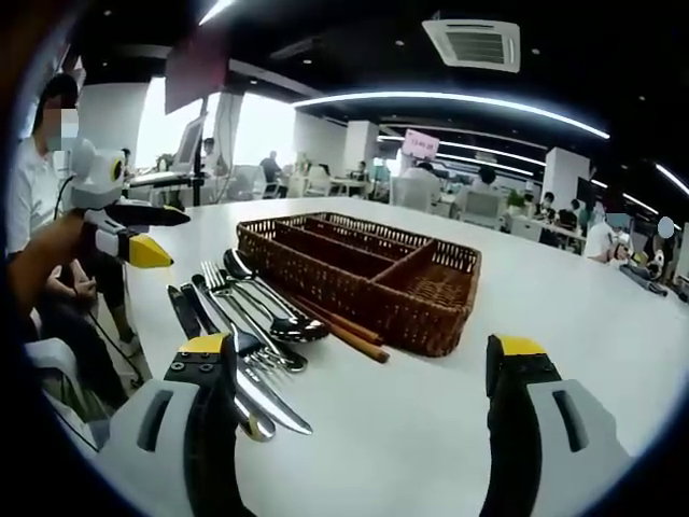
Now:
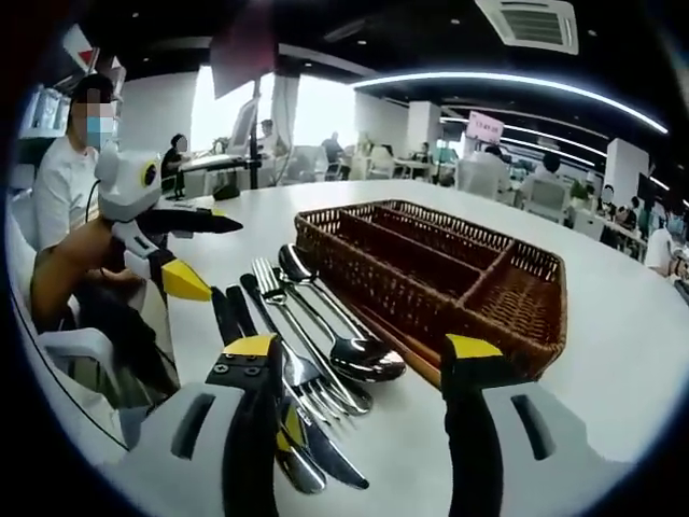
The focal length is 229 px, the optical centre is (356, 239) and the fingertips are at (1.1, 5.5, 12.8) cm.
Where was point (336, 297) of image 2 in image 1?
[274, 290]
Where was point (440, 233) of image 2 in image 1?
[365, 237]
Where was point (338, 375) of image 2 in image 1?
[276, 343]
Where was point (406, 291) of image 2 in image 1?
[329, 277]
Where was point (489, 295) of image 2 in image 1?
[409, 284]
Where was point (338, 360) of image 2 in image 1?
[276, 331]
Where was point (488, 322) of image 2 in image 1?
[395, 292]
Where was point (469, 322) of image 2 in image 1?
[380, 294]
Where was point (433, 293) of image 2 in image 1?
[348, 274]
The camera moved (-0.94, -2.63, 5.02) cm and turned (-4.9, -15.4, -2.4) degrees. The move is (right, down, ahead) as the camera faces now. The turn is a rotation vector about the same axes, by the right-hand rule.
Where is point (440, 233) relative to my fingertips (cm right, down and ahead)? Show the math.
Match in image 1: (365, 237)
Lens distortion: too large to triangulate
Depth by eye ≈ 33.5 cm
Right of the camera ≈ 12.9 cm
Down from the camera ≈ -1.0 cm
From the fingertips = (right, down, depth) − fingertips = (12.9, -1.0, 33.5) − (1.1, 5.5, 12.8) = (11.8, -6.5, 20.7) cm
Is that point where the fingertips would close? no
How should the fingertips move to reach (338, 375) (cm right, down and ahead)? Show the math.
Match in image 1: (276, 343)
Lens distortion: too large to triangulate
Depth by eye ≈ 14.7 cm
Right of the camera ≈ -1.4 cm
Down from the camera ≈ 10.1 cm
From the fingertips = (right, down, depth) − fingertips = (-1.4, 10.1, 14.7) − (1.1, 5.5, 12.8) = (-2.5, 4.6, 1.9) cm
Is that point where the fingertips would close? no
